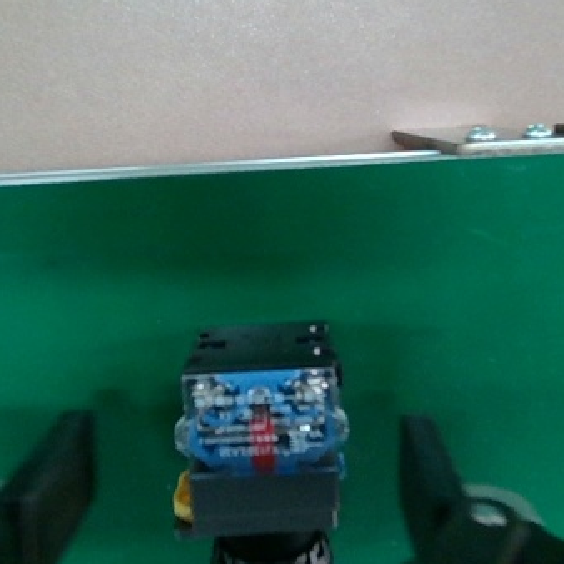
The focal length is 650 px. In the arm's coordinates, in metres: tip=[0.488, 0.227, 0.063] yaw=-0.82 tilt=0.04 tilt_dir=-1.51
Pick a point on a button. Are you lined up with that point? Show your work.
Button: at (257, 444)
Going straight down, the gripper lands at: (252, 441)
Error right in the image ~ 0.003 m
Error up in the image ~ 0.019 m
Image right, in the arm's axes = (cos(yaw), sin(yaw)) = (cos(-0.82), sin(-0.82)) = (0.682, -0.731)
Image up, in the arm's axes = (-sin(yaw), cos(yaw)) = (0.731, 0.682)
Move = error right * image right + error up * image up = 0.003 * (0.682, -0.731) + 0.019 * (0.731, 0.682) = (0.016, 0.011) m
Goal = tip + move = (0.488, 0.227) + (0.016, 0.011) = (0.504, 0.238) m
Distance to move = sqrt(0.016**2 + 0.011**2) = 0.019 m
Lined up (within 0.02 m)? 0.019 < 0.02, so yes
